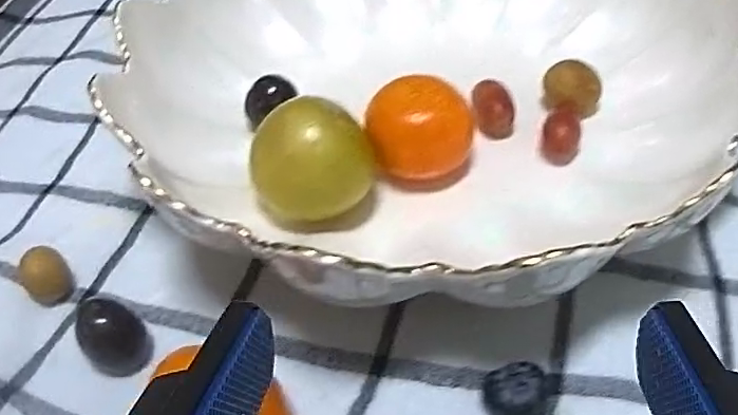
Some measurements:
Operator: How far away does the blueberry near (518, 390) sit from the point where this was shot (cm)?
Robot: roughly 19.2cm
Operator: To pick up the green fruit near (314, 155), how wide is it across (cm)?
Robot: roughly 4.5cm
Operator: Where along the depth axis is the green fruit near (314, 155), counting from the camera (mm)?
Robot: roughly 226mm
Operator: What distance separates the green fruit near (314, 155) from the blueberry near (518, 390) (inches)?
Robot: roughly 4.2in
